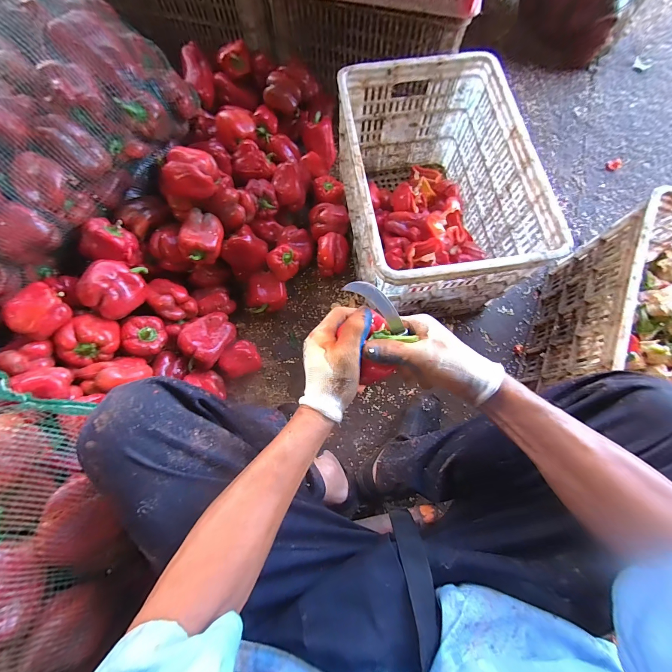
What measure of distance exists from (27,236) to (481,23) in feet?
5.09

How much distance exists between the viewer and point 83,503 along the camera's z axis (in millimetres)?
358

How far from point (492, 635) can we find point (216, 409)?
37.6 cm

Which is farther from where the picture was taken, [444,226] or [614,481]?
[444,226]

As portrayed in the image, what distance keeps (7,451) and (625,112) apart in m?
1.50

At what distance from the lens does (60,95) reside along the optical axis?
526mm

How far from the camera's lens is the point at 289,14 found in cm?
72.9

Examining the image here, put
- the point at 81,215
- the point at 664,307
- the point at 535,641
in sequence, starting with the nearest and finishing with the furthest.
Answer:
the point at 535,641
the point at 664,307
the point at 81,215

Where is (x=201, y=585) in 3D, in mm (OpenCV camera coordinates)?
(-113, 209, 243)

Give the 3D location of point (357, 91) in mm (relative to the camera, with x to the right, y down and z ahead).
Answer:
(48, -550, 652)

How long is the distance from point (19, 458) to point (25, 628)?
18.5 cm

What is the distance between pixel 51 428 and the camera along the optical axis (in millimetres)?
376

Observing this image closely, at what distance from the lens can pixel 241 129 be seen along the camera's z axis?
2.470 feet

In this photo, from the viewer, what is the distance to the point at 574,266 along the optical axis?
2.162 ft

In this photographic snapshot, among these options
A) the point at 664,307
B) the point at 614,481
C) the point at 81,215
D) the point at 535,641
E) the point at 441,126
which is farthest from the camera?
the point at 441,126

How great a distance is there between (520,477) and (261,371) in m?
0.56

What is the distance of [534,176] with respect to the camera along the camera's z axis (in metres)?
0.55

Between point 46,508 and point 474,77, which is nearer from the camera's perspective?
point 46,508

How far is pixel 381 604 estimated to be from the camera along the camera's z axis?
30.6cm

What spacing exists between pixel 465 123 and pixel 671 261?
53.3cm

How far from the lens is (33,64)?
52.4 cm

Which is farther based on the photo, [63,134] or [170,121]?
[170,121]

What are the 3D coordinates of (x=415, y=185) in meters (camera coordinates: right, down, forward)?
(0.222, -0.420, 0.810)
